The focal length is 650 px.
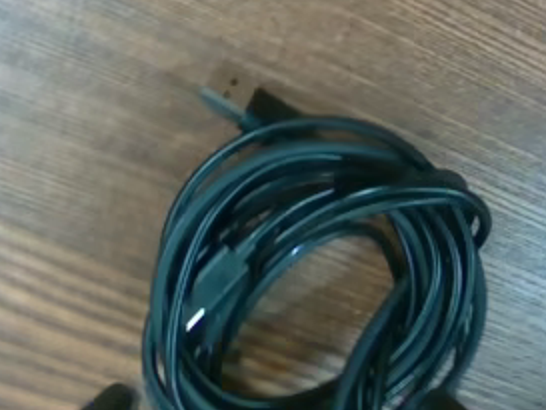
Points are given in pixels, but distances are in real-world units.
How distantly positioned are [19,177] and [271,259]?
72 millimetres

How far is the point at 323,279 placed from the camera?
195mm

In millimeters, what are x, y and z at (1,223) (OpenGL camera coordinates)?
(-74, -5, -179)

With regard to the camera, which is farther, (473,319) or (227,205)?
(473,319)

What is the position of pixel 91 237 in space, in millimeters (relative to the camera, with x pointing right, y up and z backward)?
(-51, -9, -183)

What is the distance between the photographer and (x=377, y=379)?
0.603ft

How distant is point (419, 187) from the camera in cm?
17.2

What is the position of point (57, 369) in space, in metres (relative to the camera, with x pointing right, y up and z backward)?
(-0.063, -0.048, -0.191)

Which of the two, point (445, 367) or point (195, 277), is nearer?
point (195, 277)

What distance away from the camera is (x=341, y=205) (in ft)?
0.561

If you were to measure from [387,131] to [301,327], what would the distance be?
0.210 feet

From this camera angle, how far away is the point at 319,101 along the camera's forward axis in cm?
18.3

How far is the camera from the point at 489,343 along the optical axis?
206 millimetres

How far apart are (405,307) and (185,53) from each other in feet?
0.310

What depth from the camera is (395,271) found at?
0.196 m

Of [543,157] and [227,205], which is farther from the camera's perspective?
[543,157]

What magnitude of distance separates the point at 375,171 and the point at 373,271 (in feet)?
0.117

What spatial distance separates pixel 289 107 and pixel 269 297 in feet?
0.185

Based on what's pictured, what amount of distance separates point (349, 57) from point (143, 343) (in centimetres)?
9.7

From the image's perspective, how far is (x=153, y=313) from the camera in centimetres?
17.2

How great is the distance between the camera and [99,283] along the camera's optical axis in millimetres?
186
